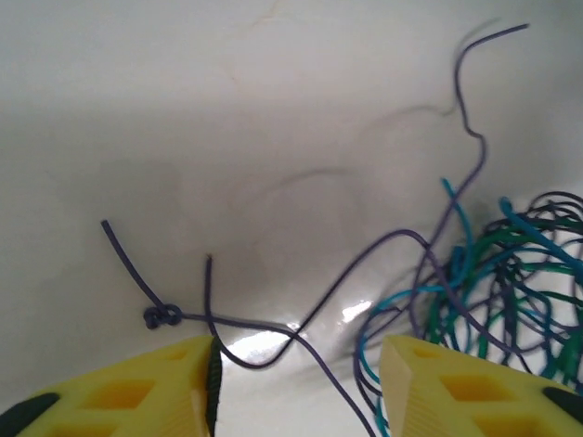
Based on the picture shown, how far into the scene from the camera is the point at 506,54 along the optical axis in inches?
6.55

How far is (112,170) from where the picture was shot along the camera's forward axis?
106mm

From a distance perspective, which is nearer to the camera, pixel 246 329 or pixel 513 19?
pixel 246 329

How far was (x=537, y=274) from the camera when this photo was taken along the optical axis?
7.30 inches

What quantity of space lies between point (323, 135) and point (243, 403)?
99 millimetres

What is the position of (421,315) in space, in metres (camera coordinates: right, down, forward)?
(0.055, 0.042, 0.155)

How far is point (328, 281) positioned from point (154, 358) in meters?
0.073

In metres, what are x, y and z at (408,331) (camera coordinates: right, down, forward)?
(0.049, 0.048, 0.153)

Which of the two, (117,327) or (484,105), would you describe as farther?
(484,105)

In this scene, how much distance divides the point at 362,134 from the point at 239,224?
5.8cm

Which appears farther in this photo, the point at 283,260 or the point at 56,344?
the point at 283,260

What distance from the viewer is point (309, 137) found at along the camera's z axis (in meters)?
0.130

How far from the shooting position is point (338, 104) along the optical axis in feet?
0.438

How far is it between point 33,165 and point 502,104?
0.186 metres

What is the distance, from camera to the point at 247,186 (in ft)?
0.401

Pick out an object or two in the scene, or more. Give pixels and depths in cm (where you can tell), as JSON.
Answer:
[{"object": "dark strand", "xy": [275, 353]}, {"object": "small knot", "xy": [161, 316], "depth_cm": 11.2}]

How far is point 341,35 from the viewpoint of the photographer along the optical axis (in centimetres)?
13.2

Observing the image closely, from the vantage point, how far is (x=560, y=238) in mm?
190
